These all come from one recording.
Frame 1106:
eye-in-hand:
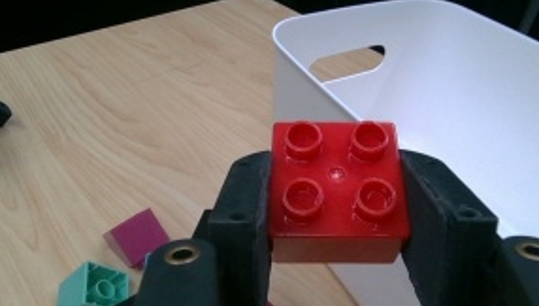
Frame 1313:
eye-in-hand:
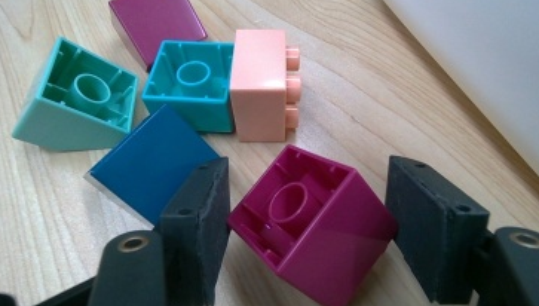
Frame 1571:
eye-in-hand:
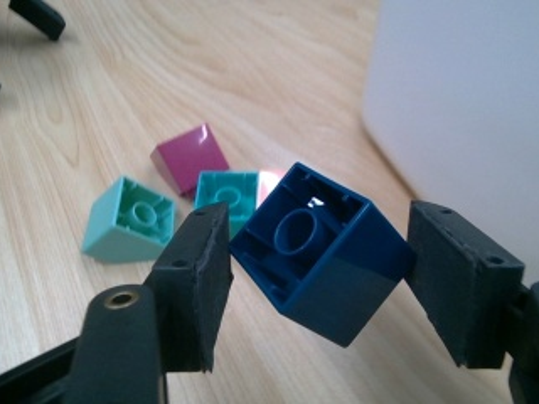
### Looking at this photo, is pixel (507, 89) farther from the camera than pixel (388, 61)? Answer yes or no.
No

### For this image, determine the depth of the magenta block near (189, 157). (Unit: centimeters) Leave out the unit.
20.3

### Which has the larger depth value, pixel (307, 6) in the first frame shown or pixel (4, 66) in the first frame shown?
pixel (307, 6) in the first frame shown

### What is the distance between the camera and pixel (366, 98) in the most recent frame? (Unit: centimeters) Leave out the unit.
22.6

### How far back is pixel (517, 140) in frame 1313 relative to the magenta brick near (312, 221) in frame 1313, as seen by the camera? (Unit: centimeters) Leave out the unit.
4.3

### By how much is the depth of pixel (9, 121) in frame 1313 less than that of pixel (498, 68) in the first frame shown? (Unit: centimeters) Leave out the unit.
16.4

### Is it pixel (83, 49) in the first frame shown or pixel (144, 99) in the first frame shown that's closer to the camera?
pixel (144, 99) in the first frame shown

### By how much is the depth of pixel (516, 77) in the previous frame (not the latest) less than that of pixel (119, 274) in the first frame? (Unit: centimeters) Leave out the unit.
17.8

